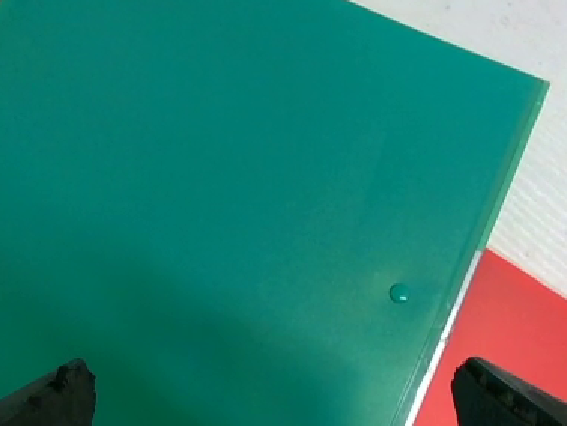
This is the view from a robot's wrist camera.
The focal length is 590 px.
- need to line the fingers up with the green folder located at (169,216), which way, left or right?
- Left.
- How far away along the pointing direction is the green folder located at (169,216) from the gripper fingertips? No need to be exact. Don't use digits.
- Four inches.
